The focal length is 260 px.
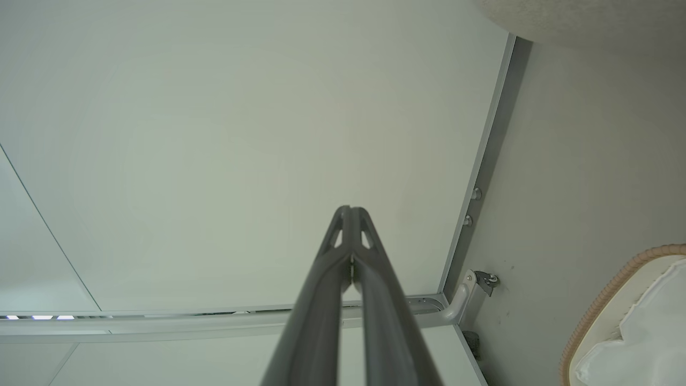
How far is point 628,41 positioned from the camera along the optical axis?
19.4cm

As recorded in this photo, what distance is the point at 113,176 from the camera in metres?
0.624

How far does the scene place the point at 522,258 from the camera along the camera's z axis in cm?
64.0

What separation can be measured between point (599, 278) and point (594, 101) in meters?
0.318

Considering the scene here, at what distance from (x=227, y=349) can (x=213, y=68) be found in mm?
738

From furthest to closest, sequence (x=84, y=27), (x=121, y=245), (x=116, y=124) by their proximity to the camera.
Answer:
(x=121, y=245) > (x=116, y=124) > (x=84, y=27)

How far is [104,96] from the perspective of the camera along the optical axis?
1.781 ft

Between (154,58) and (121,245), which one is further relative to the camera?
(121,245)

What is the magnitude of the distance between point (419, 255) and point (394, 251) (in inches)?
3.46

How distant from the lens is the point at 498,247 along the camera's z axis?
2.382 feet

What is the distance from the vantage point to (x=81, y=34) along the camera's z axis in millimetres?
487

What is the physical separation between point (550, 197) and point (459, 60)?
1.169 ft

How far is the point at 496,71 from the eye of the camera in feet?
1.941

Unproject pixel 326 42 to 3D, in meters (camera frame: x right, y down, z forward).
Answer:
(-0.034, -0.314, 0.542)

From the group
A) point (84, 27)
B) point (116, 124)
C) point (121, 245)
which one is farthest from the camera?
point (121, 245)

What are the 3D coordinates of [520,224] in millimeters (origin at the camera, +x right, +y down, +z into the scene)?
(440, 76, 641)

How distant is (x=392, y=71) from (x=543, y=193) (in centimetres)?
43.0

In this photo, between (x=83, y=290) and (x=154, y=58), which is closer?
(x=154, y=58)

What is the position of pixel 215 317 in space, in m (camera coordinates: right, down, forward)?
(-0.404, 0.395, 0.828)

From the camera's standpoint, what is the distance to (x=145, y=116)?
1.875ft

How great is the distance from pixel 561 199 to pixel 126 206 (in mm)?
1018

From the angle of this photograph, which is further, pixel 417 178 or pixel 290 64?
pixel 417 178

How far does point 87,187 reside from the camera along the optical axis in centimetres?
63.0
